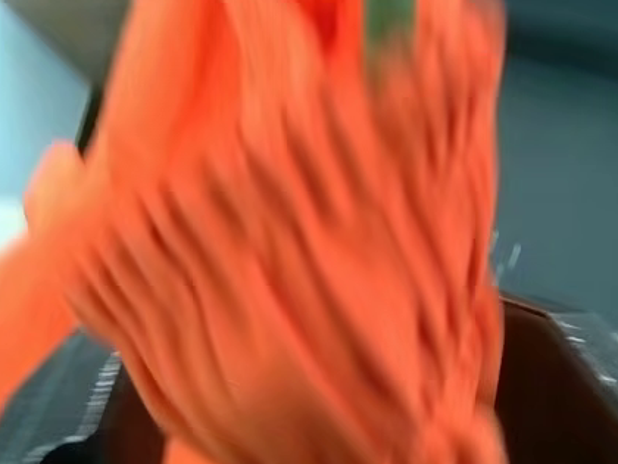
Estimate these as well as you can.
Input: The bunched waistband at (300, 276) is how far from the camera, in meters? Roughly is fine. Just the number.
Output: 0.06
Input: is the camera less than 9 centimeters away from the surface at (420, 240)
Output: Yes.
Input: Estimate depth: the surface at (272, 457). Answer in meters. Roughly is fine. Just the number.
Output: 0.06
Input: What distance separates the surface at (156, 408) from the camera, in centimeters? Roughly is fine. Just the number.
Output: 6
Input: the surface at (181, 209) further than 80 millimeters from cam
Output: No.
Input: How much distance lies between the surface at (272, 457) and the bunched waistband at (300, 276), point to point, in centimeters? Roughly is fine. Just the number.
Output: 2
